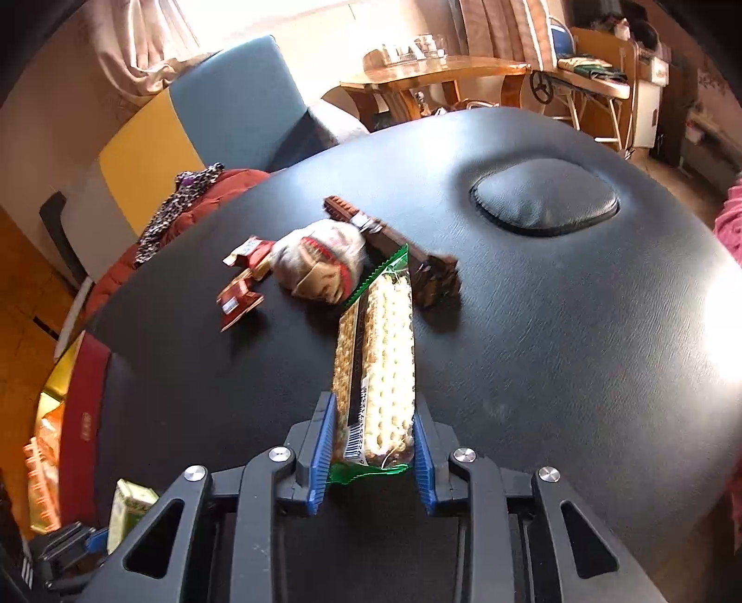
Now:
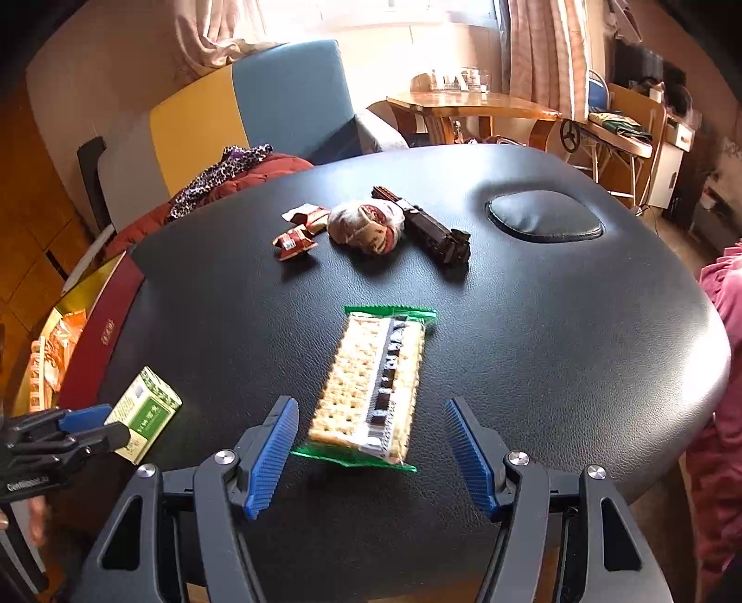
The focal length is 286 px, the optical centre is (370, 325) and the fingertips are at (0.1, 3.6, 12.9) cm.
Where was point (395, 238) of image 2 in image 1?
[355, 275]
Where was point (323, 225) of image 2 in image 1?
[268, 267]
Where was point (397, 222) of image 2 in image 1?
[353, 253]
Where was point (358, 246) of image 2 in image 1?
[307, 298]
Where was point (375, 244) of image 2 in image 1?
[328, 294]
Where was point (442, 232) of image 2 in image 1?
[417, 258]
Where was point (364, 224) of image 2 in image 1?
[307, 270]
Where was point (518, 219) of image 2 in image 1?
[515, 208]
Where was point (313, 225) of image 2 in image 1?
[258, 268]
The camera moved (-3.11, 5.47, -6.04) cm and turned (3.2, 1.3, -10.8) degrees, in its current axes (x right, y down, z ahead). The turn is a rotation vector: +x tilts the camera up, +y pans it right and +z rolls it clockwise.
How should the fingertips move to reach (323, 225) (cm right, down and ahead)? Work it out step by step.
In image 1: (268, 267)
Lens distortion: small
With the camera's turn undone = (268, 267) rotated by (-3.2, -1.3, 10.8) degrees = (273, 264)
Parallax in x = 273 − 323 = -50 px
Pixels from centre = 273 − 370 = -97 px
Depth = (focal length × move right − pixels from centre × move ahead) ÷ parallax = (286 × (-3.11) − (-97) × (-6.04)) ÷ (-50) = (-889.46 − 585.88) ÷ (-50) = -1475.34 ÷ (-50) = 29.5 cm
Right of the camera ≈ -5.0 cm
Down from the camera ≈ -11.0 cm
Offset = (right, down, depth) − fingertips = (-5.0, -11.0, 29.5) − (0.1, 3.6, 12.9) = (-5.1, -14.6, 16.6) cm
If I closed now, would that point be between the fingertips? no
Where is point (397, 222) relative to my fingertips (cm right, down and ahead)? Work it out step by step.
In image 1: (353, 253)
Lens distortion: too large to triangulate
Depth ≈ 24.4 cm
Right of the camera ≈ 2.4 cm
Down from the camera ≈ -9.3 cm
Offset = (right, down, depth) − fingertips = (2.4, -9.3, 24.4) − (0.1, 3.6, 12.9) = (2.3, -12.9, 11.5) cm
If I closed now, would that point be between the fingertips? no
